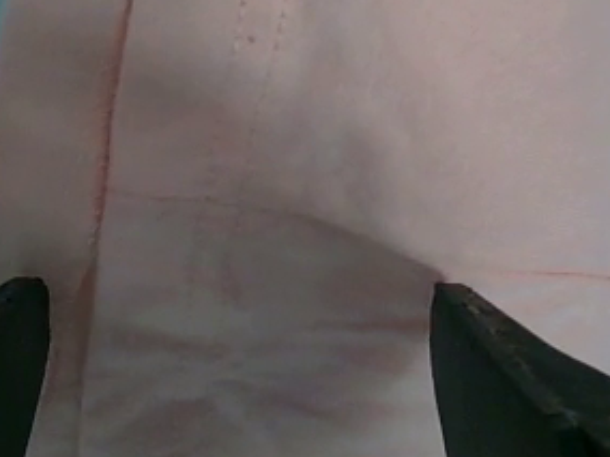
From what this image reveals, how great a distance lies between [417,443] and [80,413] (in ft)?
0.228

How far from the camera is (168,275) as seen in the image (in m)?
0.154

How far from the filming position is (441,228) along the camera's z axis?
0.534 ft

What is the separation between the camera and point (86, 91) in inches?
5.40

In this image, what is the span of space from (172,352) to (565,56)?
0.092 metres

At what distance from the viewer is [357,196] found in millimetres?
157

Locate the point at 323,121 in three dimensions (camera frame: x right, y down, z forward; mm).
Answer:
(3, -19, 149)

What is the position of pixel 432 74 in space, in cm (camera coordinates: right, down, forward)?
(2.3, -2.8, 15.1)

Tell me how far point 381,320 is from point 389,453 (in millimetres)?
30

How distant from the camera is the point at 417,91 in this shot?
0.498 ft

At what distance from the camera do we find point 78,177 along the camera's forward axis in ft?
0.468

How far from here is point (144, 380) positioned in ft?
0.529

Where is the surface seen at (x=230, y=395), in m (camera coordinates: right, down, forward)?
(-0.015, 0.033, 0.167)

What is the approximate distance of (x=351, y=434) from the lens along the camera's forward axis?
0.579ft

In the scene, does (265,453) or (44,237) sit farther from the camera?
(265,453)

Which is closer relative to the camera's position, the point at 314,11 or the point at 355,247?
the point at 314,11

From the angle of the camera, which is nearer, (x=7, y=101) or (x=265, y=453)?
(x=7, y=101)

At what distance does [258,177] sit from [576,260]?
0.219ft

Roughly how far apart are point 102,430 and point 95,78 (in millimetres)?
69

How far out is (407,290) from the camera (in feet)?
0.550
